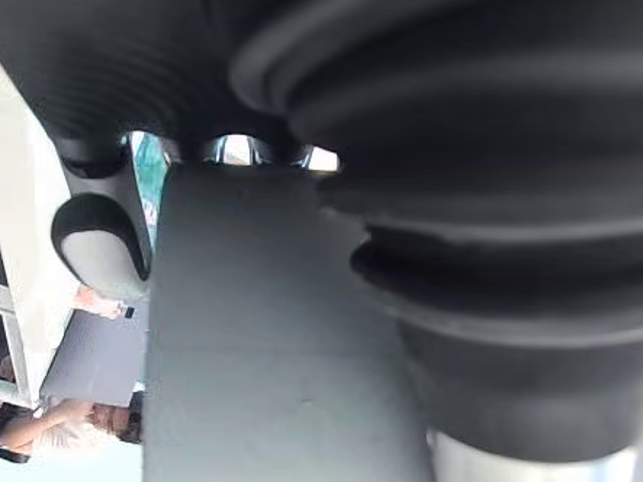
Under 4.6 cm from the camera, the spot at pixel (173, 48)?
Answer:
Nope.
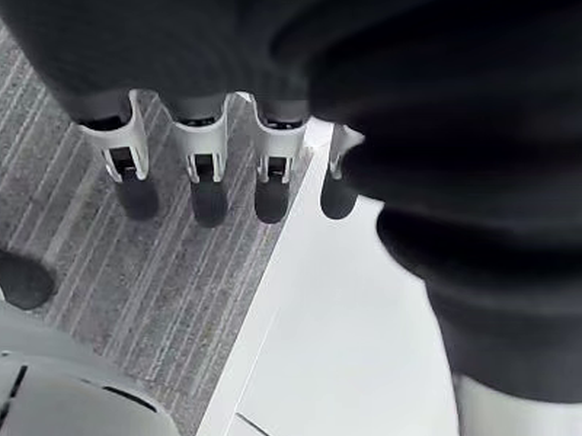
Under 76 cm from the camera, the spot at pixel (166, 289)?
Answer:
Yep.
